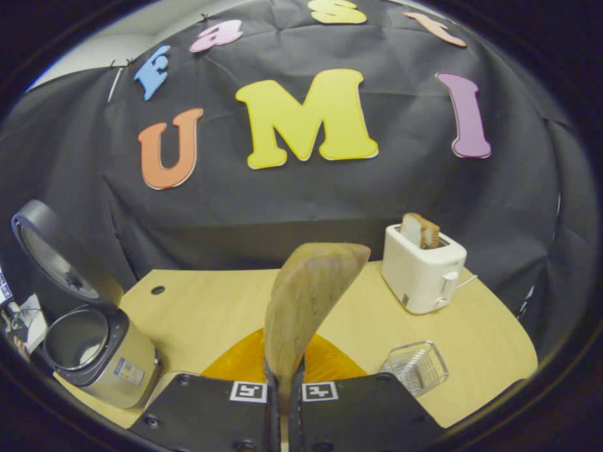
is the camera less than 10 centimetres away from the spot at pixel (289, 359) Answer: Yes.
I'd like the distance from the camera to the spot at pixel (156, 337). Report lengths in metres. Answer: 0.358 metres.
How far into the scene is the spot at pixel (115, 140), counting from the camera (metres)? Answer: 0.585 metres.
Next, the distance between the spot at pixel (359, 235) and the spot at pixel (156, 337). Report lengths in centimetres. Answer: 62.0 centimetres.
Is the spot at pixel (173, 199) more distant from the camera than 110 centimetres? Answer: No.
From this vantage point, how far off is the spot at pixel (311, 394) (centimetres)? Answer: 5.8 centimetres.
